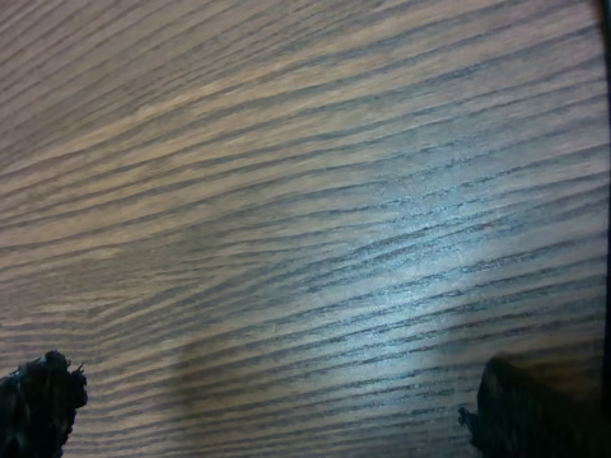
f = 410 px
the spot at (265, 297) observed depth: 4.9 inches
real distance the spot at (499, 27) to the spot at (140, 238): 5.2 inches
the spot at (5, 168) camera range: 7.1 inches
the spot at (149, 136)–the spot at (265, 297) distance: 3.1 inches
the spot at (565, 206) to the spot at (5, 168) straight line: 8.5 inches
